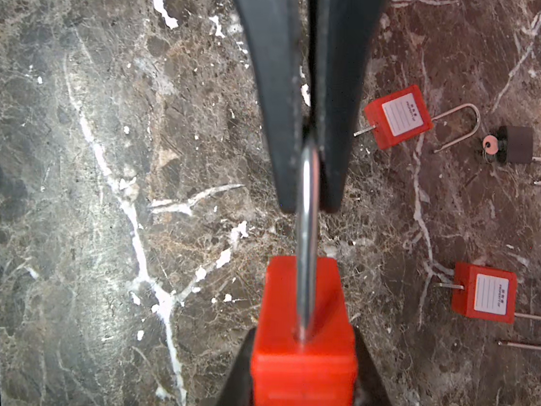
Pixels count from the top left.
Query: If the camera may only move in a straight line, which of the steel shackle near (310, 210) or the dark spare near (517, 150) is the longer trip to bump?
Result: the dark spare
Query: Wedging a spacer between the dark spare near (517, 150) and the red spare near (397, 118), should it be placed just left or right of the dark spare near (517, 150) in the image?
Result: left
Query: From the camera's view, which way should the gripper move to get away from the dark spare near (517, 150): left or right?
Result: left
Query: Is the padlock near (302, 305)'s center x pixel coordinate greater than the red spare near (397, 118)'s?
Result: no
